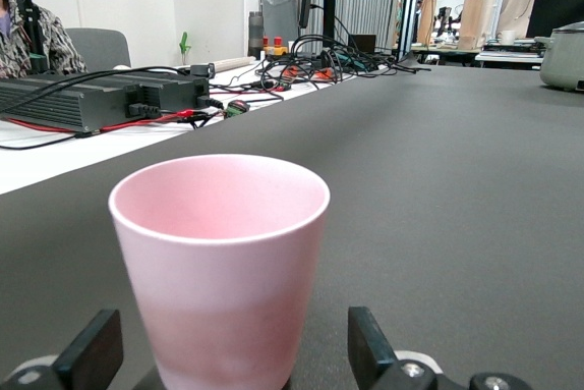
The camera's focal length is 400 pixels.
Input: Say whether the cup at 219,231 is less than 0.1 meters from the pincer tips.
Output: yes
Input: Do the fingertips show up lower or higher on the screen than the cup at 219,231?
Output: lower
